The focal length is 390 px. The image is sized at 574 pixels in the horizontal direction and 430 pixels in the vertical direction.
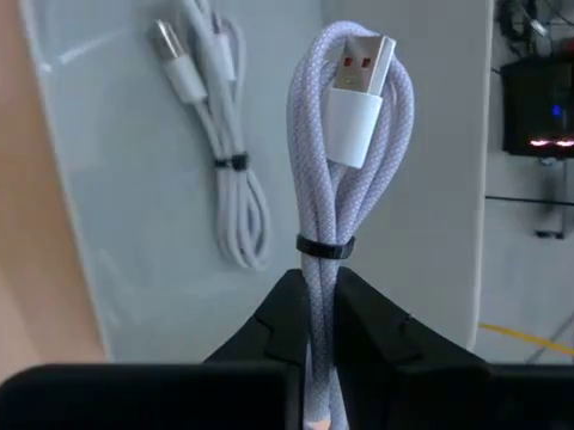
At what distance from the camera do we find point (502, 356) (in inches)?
89.08

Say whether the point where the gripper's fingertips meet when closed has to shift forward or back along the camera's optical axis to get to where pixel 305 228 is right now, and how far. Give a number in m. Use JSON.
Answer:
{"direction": "back", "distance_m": 0.019}

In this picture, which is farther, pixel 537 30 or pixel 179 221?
pixel 537 30

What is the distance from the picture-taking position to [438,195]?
0.158m

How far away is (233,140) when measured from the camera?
0.496 ft

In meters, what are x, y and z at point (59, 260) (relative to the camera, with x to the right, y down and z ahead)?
(-0.083, 0.017, 0.138)

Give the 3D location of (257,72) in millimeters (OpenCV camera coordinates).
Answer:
(-13, -61, 164)

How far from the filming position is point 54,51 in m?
0.124

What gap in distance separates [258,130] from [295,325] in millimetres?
114

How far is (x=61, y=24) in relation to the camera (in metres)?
0.123

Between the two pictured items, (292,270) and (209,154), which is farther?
(209,154)

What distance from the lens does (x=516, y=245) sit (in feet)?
7.083

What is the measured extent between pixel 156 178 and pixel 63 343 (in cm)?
7.2

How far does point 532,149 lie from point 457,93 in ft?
7.105

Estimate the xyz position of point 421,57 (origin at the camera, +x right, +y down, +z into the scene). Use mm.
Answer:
(52, -61, 151)

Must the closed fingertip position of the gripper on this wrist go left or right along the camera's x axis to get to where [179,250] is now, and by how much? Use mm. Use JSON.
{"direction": "left", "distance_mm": 52}

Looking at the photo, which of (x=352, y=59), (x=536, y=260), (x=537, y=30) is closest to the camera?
(x=352, y=59)

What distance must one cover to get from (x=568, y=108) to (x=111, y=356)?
7.218 feet

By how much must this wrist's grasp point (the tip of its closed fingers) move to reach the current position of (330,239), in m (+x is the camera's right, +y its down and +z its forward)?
(0.002, -0.014, -0.020)

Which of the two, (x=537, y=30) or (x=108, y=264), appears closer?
(x=108, y=264)

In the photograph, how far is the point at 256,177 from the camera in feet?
0.562

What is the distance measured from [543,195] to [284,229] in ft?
8.470

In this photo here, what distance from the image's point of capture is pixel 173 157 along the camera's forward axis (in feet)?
0.491

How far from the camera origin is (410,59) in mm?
154

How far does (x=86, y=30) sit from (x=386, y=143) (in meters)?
0.106

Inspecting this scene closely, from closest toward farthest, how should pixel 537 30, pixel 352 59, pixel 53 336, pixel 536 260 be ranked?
pixel 352 59
pixel 53 336
pixel 537 30
pixel 536 260

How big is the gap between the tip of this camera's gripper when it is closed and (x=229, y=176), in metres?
0.066
